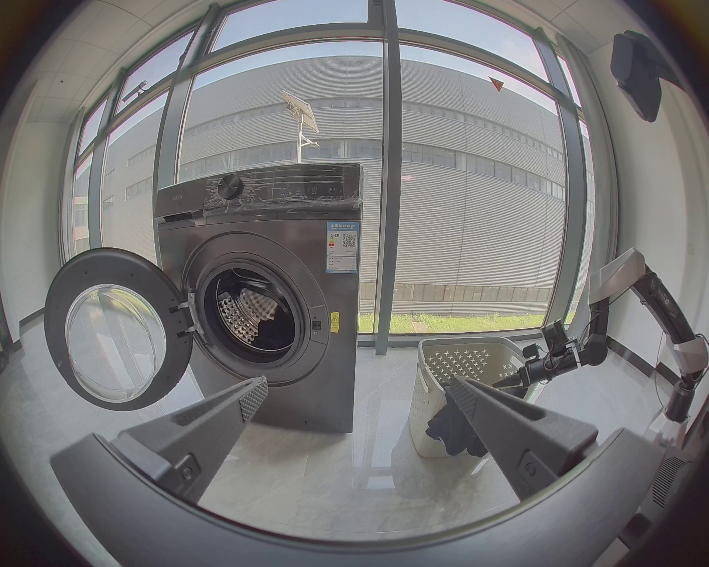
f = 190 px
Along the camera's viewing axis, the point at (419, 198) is 966 mm out.
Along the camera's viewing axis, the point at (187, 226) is 391 mm out.
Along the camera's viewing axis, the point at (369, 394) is 795 mm out.
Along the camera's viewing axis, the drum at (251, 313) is 553 mm out.
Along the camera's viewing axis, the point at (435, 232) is 1020 mm out.
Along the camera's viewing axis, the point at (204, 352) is 499 mm out.
